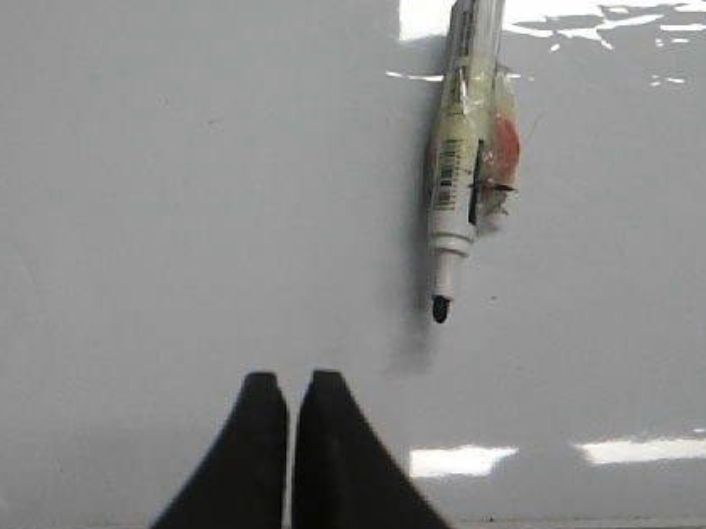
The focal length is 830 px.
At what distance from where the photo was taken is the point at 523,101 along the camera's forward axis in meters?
0.29

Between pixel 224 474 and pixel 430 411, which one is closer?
pixel 224 474

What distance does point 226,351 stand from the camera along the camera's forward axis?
10.54 inches

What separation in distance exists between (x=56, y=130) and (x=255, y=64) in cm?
7.4

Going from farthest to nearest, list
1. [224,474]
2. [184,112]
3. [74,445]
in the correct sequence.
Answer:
[184,112]
[74,445]
[224,474]

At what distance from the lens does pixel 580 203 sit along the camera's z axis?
28.3 centimetres

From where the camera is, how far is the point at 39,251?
0.896 feet

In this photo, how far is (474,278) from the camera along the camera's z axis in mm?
276

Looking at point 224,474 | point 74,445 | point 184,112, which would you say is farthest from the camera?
point 184,112

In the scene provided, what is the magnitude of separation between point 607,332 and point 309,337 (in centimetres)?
9.4

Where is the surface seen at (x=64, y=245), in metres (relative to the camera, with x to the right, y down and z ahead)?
(-0.097, -0.006, 0.274)

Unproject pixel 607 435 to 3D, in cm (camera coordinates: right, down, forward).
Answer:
(7.7, 5.1, 26.7)

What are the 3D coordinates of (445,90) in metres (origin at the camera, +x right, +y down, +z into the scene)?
(0.030, -0.057, 0.270)

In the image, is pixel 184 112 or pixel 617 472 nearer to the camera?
pixel 617 472

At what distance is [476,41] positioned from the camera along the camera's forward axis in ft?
0.88

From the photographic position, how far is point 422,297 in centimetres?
27.4

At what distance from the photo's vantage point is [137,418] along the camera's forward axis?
0.26 m

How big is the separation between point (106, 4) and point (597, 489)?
233 mm

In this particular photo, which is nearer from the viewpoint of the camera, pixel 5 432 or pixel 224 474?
pixel 224 474

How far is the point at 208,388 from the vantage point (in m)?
0.27

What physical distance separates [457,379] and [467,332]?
15 millimetres

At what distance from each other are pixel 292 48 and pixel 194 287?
93 mm

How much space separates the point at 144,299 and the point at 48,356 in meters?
0.04
